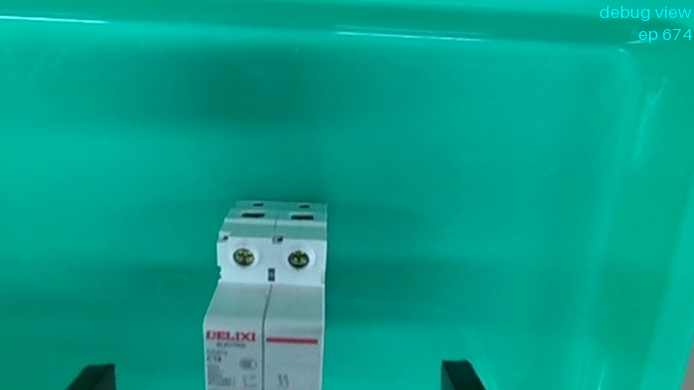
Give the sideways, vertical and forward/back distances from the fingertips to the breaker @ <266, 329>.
0.4 cm left, 1.2 cm up, 0.2 cm forward.

